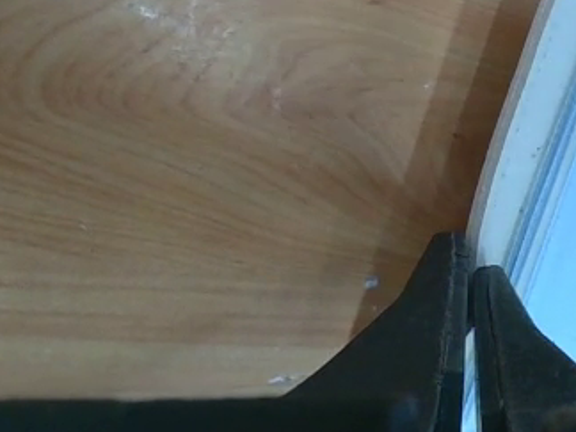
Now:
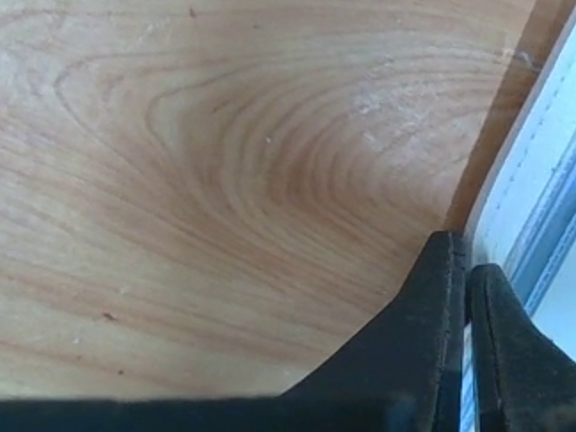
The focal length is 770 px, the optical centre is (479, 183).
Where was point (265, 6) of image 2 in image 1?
out of view
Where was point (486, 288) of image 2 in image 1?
on the gripper
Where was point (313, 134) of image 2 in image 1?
out of view
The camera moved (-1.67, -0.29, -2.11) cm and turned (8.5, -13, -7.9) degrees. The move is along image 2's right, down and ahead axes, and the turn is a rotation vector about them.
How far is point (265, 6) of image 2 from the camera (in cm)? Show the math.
In image 1: out of view, so can't triangulate
Depth ~ 12.7 cm
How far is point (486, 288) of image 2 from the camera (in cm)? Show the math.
In image 1: it moves with the camera, so can't triangulate
Depth ~ 12.6 cm
